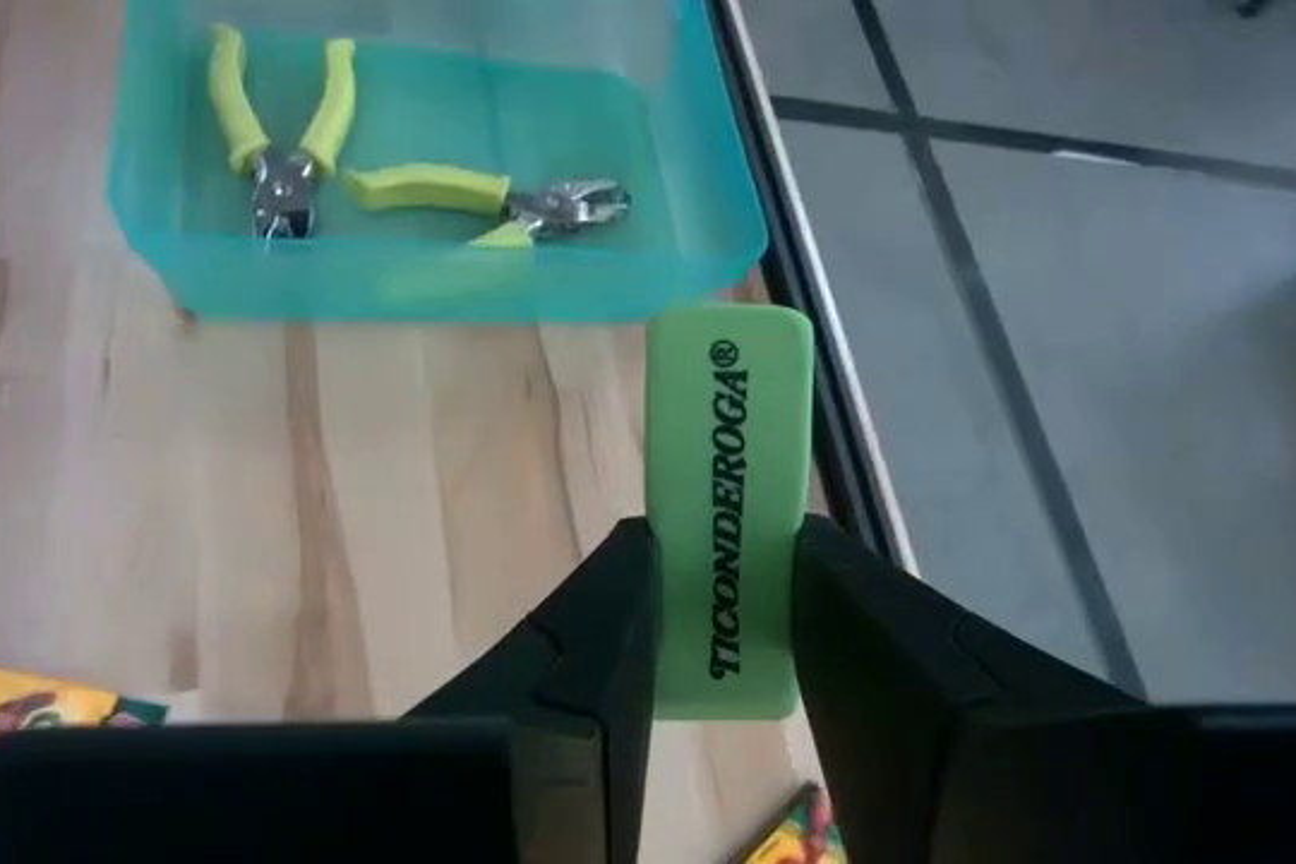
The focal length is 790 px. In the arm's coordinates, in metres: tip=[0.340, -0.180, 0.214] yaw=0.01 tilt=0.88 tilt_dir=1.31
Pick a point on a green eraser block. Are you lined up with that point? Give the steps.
Green eraser block: at (728, 517)
Spot straight below the gripper: (734, 560)
Error right in the image ≈ -0.005 m
Error up in the image ≈ 0.002 m
Image right, in the arm's axes = (cos(yaw), sin(yaw)) = (cos(0.01), sin(0.01)) = (1.000, 0.010)
Image up, in the arm's axes = (-sin(yaw), cos(yaw)) = (-0.010, 1.000)
Move = error right × image right + error up × image up = -0.005 × (1.000, 0.010) + 0.002 × (-0.010, 1.000) = (-0.005, 0.002) m
New position = tip + move = (0.340, -0.180) + (-0.005, 0.002) = (0.335, -0.178) m
Length of the move = √((-0.005)² + 0.002²) = 0.005 m
Lined up (within 0.02 m)? 0.005 < 0.02, so yes
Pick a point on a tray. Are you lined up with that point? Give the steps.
Tray: at (186, 250)
Spot straight below the gripper: (734, 560)
Error right in the image ≈ -0.134 m
Error up in the image ≈ 0.143 m
Image right, in the arm's axes = (cos(yaw), sin(yaw)) = (cos(0.01), sin(0.01)) = (1.000, 0.010)
Image up, in the arm's axes = (-sin(yaw), cos(yaw)) = (-0.010, 1.000)
Move = error right × image right + error up × image up = -0.134 × (1.000, 0.010) + 0.143 × (-0.010, 1.000) = (-0.135, 0.142) m
New position = tip + move = (0.340, -0.180) + (-0.135, 0.142) = (0.205, -0.038) m
Length of the move = √((-0.135)² + 0.142²) = 0.196 m
Lined up (within 0.02 m)? 0.196 ≥ 0.02, so no
